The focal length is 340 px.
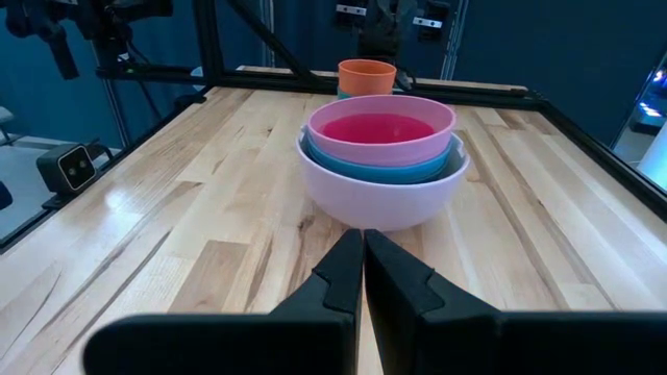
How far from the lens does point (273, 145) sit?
0.542m

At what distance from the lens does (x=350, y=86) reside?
0.448m

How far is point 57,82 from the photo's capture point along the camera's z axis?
1.810 m

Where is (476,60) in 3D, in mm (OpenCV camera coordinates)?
(623, -543, 1446)

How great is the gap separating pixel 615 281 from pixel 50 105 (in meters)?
2.509

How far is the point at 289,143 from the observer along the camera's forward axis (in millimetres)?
552

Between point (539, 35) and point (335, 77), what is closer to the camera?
point (335, 77)

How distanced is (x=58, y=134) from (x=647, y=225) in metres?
2.607

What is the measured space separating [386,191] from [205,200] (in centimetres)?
23.5

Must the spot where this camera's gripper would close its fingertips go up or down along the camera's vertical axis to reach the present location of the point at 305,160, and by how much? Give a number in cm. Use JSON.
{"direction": "up", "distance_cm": 4.3}

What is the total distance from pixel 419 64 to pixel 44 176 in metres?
1.426

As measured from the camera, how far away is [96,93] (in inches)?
70.97

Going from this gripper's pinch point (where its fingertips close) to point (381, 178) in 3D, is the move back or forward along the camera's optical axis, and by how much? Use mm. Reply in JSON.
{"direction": "forward", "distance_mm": 193}

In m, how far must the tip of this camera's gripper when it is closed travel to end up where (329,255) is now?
0.028

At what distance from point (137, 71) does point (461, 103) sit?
2.445ft

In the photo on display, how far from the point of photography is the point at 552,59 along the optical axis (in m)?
1.398

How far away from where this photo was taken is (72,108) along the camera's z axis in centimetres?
188.8

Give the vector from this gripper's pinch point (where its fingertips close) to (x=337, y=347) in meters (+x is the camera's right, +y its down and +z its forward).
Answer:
(-0.010, -0.002, -0.075)

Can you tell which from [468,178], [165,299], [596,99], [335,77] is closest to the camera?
[165,299]

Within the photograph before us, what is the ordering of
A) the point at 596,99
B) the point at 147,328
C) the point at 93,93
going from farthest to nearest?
1. the point at 93,93
2. the point at 596,99
3. the point at 147,328

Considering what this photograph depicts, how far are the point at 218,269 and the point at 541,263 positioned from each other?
328mm

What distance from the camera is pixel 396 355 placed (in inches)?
2.84

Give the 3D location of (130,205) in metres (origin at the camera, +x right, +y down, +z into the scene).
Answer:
(-0.239, 0.022, 0.399)

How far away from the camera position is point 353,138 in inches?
16.21

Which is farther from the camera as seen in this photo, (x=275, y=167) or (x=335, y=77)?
(x=335, y=77)

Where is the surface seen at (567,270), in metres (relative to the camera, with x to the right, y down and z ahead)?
(0.240, 0.085, 0.342)
